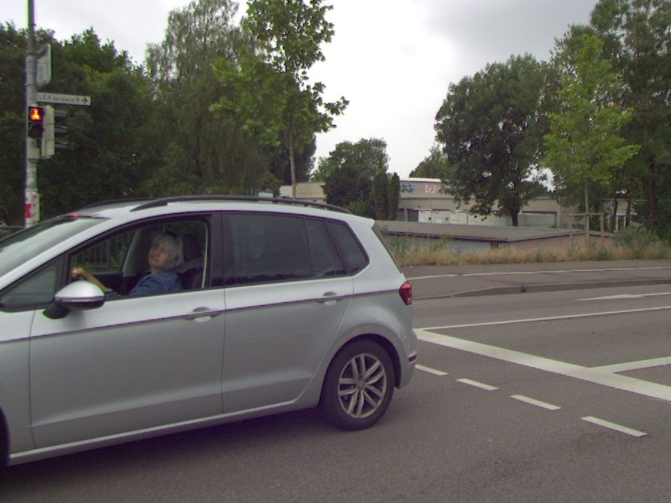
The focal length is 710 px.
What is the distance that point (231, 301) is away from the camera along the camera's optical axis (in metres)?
4.36

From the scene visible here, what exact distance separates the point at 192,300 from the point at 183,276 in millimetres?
391

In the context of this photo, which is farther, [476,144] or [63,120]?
[476,144]

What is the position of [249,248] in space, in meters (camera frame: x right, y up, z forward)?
(-0.56, 0.02, 4.57)

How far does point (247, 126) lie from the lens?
56.3 feet

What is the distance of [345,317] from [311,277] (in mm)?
388

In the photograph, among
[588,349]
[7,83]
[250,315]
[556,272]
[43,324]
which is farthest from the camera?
[7,83]

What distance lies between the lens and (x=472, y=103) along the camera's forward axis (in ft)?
168

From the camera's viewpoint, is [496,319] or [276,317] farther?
[496,319]

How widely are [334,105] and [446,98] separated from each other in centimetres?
3818

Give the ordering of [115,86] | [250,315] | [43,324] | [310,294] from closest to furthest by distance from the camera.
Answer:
[43,324]
[250,315]
[310,294]
[115,86]

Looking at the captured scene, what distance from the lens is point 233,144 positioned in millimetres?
40621

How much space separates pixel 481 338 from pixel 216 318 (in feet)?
17.6

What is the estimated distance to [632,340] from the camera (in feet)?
29.4

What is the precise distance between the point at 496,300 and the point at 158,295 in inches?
393

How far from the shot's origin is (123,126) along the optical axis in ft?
142

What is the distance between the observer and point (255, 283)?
14.8 feet

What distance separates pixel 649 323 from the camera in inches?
405

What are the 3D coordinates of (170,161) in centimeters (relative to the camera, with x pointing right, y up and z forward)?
(-980, 519, 4196)

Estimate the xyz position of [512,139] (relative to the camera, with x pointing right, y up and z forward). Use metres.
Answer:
(12.82, 7.83, 51.21)

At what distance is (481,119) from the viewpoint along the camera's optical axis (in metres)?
50.5

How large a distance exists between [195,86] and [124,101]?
6187mm

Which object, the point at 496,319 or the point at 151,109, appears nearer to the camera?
the point at 496,319
